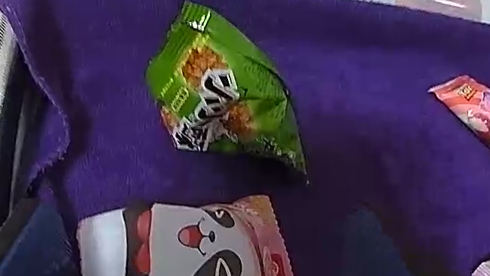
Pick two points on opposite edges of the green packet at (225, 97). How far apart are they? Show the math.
True span ≈ 4.9 cm
Edges: (168, 127), (276, 72)
Apparent span = √((276 - 168)² + (127 - 72)²) = 121 px
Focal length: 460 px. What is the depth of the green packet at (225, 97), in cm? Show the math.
Distance = focal length × true span / apparent span = 460 × 4.9 / 121 = 18.6 cm
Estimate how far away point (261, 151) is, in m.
0.188
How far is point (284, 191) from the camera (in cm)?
19.6
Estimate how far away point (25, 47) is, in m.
0.176
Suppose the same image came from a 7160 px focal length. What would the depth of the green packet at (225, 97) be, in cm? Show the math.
Distance = focal length × true span / apparent span = 7160 × 4.9 / 121 = 290.0 cm
